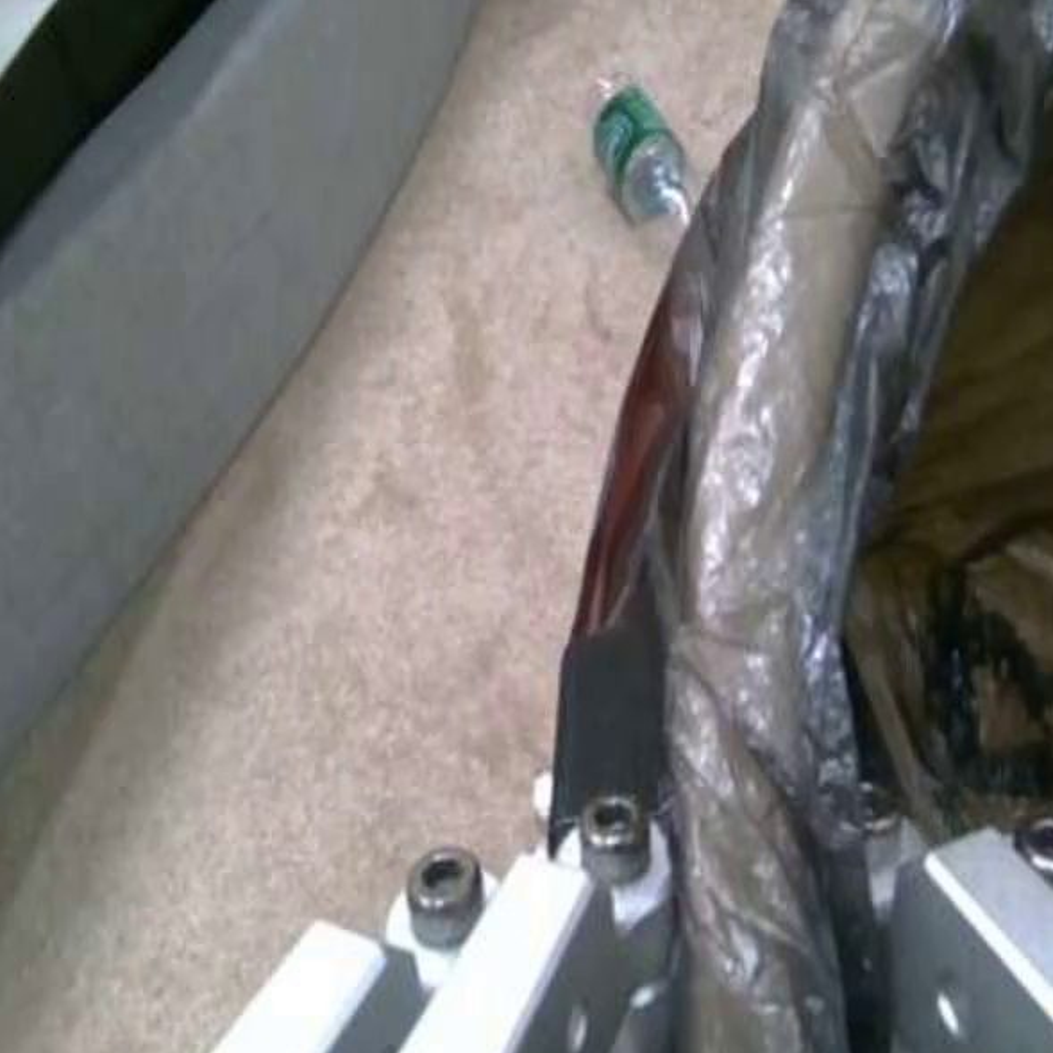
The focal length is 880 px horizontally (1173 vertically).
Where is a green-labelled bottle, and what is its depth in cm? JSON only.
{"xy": [639, 149], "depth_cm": 73.4}
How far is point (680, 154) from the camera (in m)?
0.73
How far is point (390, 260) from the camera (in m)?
0.78
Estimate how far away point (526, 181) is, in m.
0.82
